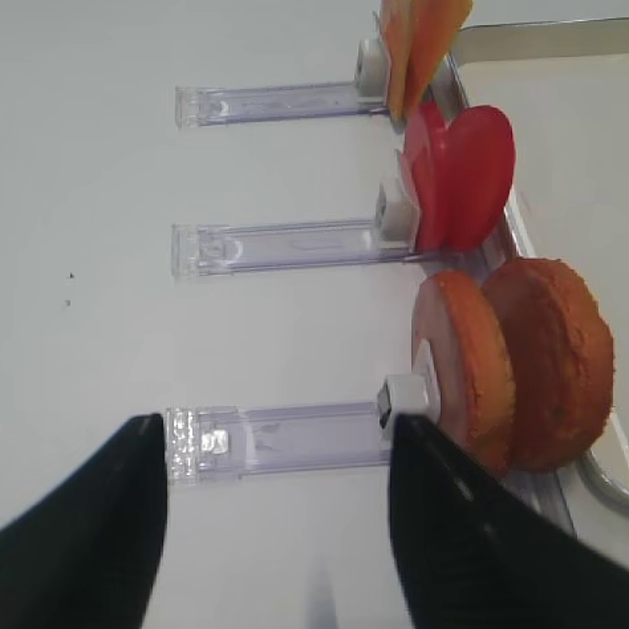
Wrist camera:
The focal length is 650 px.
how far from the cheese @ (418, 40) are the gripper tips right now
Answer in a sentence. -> The gap between the jaw tips and the cheese @ (418, 40) is about 36.5 cm.
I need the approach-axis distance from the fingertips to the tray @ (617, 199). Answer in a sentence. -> Looking down the gripper's axis, the fingertips are behind the tray @ (617, 199) by 30.5 cm.
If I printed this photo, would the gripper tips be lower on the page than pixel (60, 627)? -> No.
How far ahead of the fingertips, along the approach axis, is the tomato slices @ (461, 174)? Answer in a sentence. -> Along where the gripper points, the separation between its tips and the tomato slices @ (461, 174) is 24.0 cm.
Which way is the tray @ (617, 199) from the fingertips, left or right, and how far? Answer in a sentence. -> I need to move sideways to line up with the tray @ (617, 199), and the move is 22.2 cm right.
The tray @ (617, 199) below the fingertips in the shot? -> No.
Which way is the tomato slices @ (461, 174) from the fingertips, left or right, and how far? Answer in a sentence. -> Measured left/right from the fingertips, the tomato slices @ (461, 174) sit 10.1 cm right.
